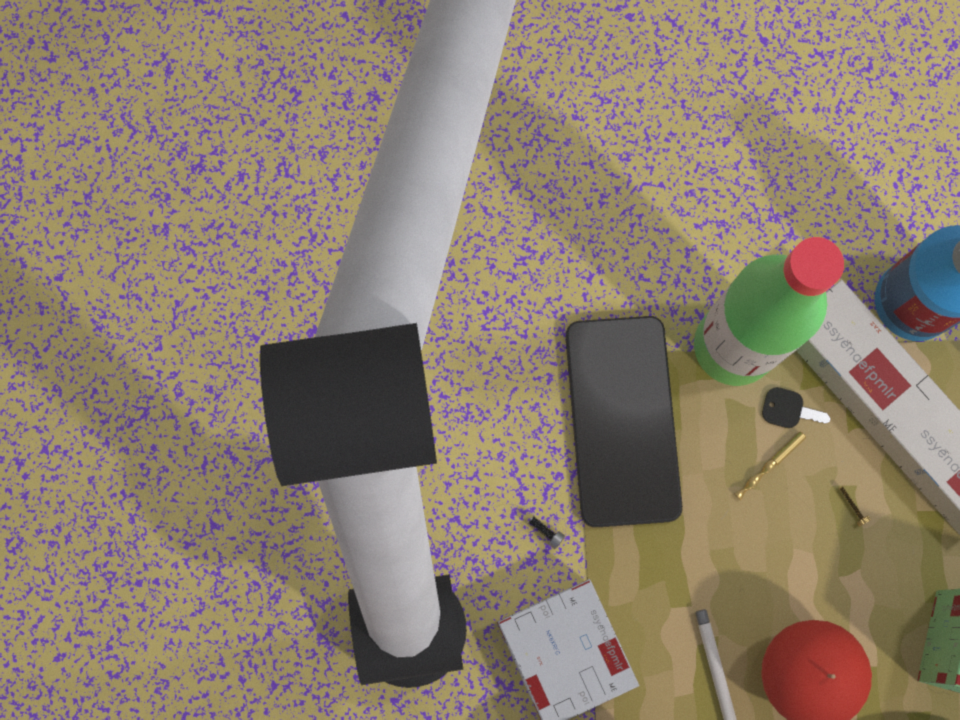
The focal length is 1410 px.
Would you say point (x=366, y=159) or the bottle at pixel (x=768, y=312) is farther from the camera?
=> point (x=366, y=159)
Which one is less deep in the scene, point (x=290, y=466) or the bolt at pixel (x=547, y=532)?
=> point (x=290, y=466)
What is the depth value of point (x=139, y=132)? Use m. A rough figure will do.
=> 1.04
Range to point (x=538, y=67)? Use m. A rough figure will do.
=> 1.05
